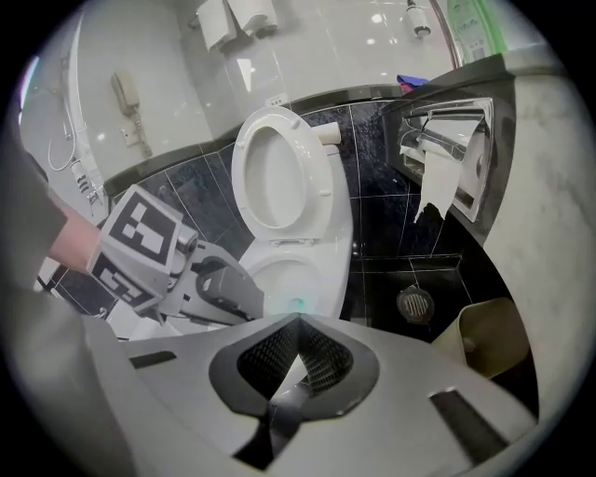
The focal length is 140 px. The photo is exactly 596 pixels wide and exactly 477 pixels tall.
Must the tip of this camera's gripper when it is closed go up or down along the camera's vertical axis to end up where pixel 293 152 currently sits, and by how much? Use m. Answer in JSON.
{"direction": "up", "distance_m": 0.290}

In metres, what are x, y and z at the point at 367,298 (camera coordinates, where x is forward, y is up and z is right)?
(0.662, -0.303, 0.356)

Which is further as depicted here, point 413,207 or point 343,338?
point 413,207

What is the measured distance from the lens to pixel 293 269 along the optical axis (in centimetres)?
53.2

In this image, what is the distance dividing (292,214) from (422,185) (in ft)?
1.199

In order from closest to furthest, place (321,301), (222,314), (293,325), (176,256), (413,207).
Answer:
(293,325), (176,256), (222,314), (321,301), (413,207)

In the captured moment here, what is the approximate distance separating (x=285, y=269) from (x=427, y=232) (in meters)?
0.777

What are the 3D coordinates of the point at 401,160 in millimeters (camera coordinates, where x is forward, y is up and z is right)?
(344, 249, 319)

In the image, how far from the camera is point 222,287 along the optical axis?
142 millimetres

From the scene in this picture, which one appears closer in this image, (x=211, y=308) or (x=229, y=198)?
(x=211, y=308)

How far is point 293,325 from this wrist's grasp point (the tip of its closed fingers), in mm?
15

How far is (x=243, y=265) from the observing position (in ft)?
1.652

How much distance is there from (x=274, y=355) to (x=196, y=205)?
70.3 cm

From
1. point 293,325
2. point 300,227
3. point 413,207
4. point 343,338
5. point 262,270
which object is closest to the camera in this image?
point 343,338

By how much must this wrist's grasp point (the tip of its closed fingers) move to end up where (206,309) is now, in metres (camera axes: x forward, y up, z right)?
(0.021, -0.023, -0.094)

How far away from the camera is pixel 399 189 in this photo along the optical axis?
0.537 meters

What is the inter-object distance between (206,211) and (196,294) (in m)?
0.617

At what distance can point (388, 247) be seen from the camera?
745 millimetres

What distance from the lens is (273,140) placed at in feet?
1.241

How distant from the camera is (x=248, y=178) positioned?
1.409ft

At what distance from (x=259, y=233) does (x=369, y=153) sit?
550mm

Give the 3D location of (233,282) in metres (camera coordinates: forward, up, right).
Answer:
(0.161, -0.052, -0.082)

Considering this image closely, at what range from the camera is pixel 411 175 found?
1.002 feet

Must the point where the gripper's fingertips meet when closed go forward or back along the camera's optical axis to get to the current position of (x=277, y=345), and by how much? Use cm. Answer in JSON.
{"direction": "back", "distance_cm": 3.5}

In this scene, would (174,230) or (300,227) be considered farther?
(300,227)

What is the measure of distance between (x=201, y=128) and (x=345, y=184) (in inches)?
30.14

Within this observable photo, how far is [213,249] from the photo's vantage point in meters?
0.183
